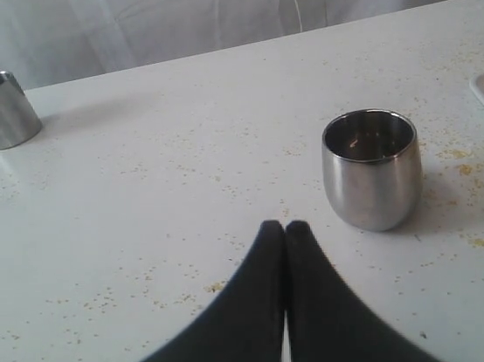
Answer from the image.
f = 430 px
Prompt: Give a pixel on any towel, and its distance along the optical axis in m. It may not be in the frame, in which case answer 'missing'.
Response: missing

Prompt: Does the photo show a small steel cup? Write 1 for yes and 0 for no.
Response: 1

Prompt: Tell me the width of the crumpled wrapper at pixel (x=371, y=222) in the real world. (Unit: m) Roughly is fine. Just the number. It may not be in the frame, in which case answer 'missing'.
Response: missing

